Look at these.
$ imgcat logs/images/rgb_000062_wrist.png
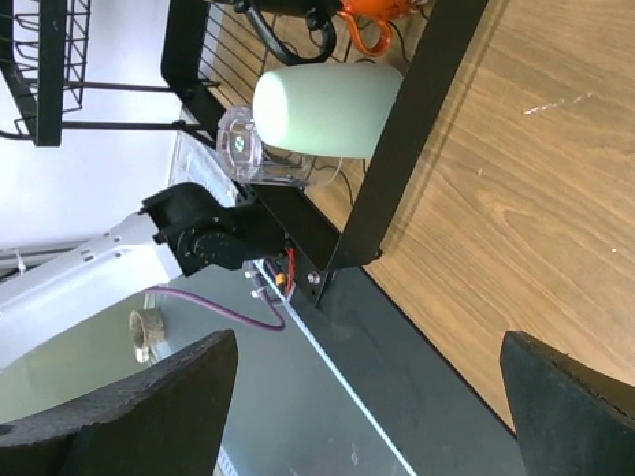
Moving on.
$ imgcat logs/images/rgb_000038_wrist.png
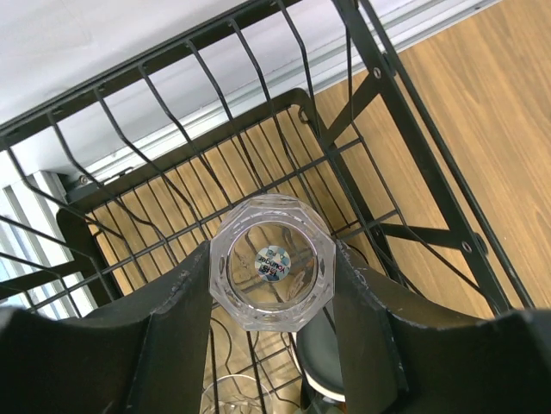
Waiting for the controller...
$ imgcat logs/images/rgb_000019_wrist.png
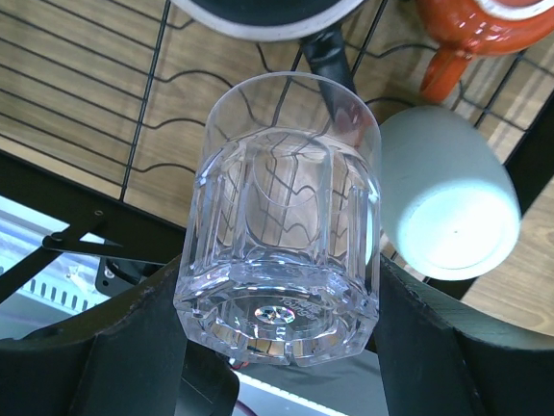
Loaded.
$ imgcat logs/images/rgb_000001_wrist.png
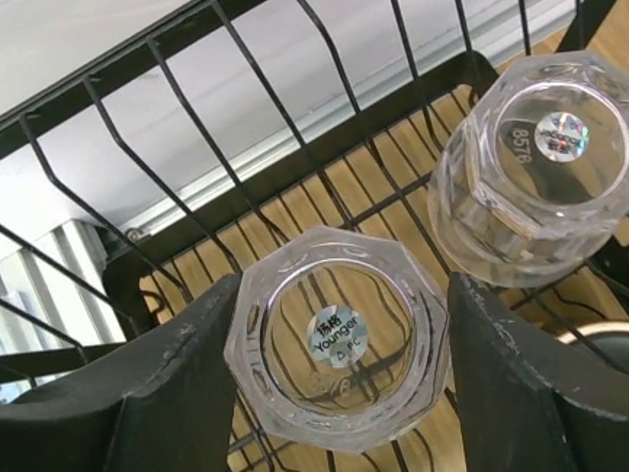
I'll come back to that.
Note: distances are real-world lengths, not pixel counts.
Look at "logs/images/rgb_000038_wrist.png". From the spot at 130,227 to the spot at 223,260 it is 12 in.
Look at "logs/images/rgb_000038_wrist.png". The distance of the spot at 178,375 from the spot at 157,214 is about 13 in.
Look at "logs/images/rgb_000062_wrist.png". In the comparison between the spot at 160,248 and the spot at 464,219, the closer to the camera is the spot at 464,219.
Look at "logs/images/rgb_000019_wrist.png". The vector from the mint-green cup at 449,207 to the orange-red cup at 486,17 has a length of 4 in.
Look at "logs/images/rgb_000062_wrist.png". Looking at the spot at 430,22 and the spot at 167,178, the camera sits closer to the spot at 430,22.
